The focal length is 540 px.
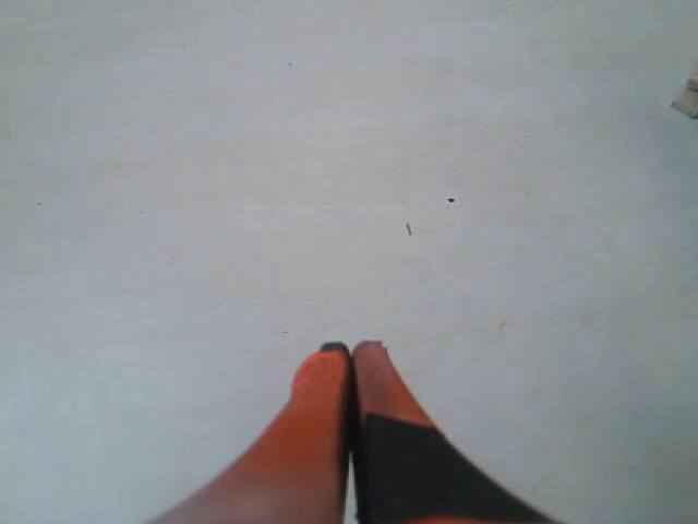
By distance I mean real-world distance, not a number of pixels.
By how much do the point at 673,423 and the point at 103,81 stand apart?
0.429 m

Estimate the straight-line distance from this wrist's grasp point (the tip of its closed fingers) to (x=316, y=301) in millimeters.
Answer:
211

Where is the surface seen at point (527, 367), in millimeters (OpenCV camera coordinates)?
(106, 76, 317)

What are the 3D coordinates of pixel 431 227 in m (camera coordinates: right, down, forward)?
(0.055, -0.007, 0.351)

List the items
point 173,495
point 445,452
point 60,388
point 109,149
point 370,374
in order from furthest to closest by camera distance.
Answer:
point 109,149, point 60,388, point 173,495, point 370,374, point 445,452

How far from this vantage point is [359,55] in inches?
15.96

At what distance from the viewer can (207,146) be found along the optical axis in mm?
372

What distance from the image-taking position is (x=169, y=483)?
28.9cm

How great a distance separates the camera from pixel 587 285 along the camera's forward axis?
0.337 metres

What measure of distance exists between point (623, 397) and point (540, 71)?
9.22 inches

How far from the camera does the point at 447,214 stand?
355 mm

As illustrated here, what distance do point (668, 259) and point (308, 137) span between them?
248 millimetres

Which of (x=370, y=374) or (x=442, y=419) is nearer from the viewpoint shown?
(x=370, y=374)

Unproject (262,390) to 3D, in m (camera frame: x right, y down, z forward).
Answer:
(-0.049, 0.087, 0.309)

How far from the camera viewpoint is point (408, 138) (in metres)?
0.377

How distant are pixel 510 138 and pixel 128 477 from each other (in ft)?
1.043

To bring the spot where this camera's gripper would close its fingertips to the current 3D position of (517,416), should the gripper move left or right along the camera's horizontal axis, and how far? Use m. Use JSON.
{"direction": "right", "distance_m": 0.095}

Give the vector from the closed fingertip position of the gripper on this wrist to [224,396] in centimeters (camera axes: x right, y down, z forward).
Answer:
(-7.2, 5.9, 18.7)

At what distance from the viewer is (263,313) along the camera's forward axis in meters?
0.326

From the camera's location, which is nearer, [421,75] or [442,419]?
[442,419]

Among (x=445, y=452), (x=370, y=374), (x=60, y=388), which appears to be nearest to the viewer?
(x=445, y=452)

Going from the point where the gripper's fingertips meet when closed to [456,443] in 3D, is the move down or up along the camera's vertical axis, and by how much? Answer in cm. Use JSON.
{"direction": "down", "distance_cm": 8.2}

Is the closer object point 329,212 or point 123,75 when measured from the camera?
point 329,212

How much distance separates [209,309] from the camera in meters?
0.327

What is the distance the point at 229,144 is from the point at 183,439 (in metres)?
0.191

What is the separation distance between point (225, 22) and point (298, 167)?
0.462 ft

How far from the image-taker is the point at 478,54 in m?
0.408
